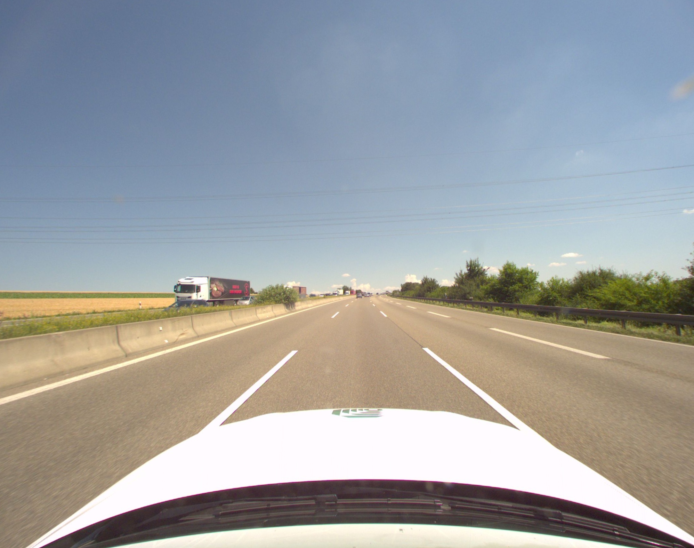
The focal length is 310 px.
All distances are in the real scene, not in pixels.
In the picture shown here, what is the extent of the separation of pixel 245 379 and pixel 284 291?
20362 mm

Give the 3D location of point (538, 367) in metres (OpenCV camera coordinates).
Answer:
(3.86, 1.87, 6.09)

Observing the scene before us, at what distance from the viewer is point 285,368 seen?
21.3ft

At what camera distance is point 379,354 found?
7580mm

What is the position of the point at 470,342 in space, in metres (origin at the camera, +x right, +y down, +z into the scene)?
(3.76, 2.07, 9.24)

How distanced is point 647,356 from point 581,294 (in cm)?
1423

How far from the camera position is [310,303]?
38.1 m

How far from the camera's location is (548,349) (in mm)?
7927

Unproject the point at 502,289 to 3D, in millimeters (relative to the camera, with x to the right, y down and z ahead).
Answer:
(14513, 1468, 28570)

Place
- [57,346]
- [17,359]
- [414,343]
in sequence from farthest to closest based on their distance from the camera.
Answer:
[414,343] → [57,346] → [17,359]

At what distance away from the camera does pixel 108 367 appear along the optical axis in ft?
22.1

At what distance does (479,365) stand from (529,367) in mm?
943

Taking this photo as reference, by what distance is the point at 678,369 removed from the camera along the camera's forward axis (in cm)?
577

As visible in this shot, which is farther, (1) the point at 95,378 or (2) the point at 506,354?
(2) the point at 506,354

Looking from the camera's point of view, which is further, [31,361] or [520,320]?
[520,320]

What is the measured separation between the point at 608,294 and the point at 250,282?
46.5 meters

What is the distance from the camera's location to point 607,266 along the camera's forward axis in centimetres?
1945

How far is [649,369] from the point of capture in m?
5.73

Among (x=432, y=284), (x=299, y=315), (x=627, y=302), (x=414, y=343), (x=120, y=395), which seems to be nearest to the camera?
(x=120, y=395)

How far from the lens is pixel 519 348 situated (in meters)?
8.17

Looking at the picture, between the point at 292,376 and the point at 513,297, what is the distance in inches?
1041

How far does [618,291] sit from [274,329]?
57.5ft

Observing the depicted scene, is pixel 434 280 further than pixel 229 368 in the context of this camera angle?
Yes
